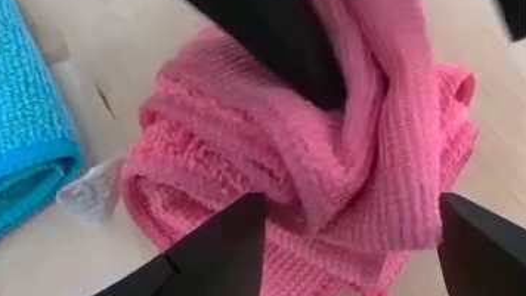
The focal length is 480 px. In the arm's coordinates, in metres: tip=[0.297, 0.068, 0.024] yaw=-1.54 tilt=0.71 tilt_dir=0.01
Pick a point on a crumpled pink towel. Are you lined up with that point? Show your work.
Crumpled pink towel: pixel (316, 169)
Spot straight below the gripper: (358, 209)
Gap right in the picture ≈ -0.011 m
Gap up in the picture ≈ 0.005 m
Picture right, in the arm's axes = (cos(yaw), sin(yaw)) = (cos(-1.54), sin(-1.54)) = (0.031, -1.000)
Picture up, in the arm's axes = (-sin(yaw), cos(yaw)) = (1.000, 0.031)
Move = gap right × picture right + gap up × picture up = -0.011 × (0.031, -1.000) + 0.005 × (1.000, 0.031) = (0.005, 0.011) m
Goal = tip + move = (0.297, 0.068) + (0.005, 0.011) = (0.302, 0.079) m
Distance to move = √(0.005² + 0.011²) = 0.012 m
Lined up (within 0.02 m)? 0.012 < 0.02, so yes
